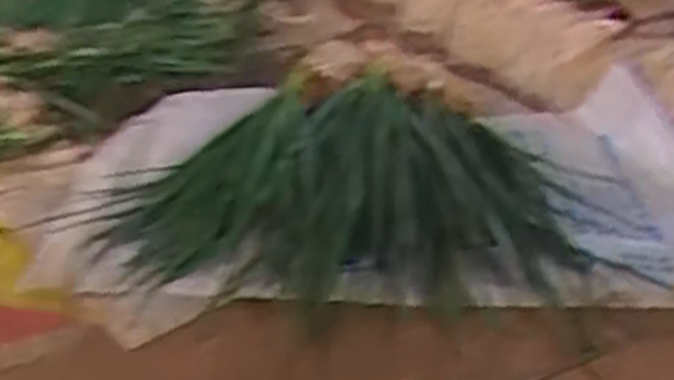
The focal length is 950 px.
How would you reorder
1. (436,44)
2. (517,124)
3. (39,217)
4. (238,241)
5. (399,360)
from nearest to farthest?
(399,360) → (238,241) → (39,217) → (517,124) → (436,44)

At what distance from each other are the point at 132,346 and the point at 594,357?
52.9cm

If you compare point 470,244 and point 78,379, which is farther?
point 470,244

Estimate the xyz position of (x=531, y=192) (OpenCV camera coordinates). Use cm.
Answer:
(27.1, 0.3, 132.5)

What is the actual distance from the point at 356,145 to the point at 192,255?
0.28 metres

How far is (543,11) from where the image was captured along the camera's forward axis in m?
1.68

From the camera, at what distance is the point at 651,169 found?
1.38 metres

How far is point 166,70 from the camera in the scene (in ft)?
5.76

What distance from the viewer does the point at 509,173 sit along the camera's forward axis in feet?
4.48

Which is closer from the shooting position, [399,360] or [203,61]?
[399,360]

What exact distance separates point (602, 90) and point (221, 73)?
27.72 inches

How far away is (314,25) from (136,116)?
0.52 m

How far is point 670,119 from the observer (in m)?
1.44

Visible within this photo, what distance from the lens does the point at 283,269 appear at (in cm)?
117.9

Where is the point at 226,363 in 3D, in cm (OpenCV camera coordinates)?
(-12.3, 19.3, 105.5)

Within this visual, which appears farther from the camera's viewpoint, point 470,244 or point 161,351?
point 470,244

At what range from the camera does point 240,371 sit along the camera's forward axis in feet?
3.40

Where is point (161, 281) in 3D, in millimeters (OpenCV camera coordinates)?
(-217, 114, 1175)

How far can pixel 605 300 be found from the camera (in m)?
1.16

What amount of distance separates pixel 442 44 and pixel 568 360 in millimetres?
878

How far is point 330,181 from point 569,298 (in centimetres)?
34.8

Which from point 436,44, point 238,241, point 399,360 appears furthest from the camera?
point 436,44

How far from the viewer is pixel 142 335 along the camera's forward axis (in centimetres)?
112.1
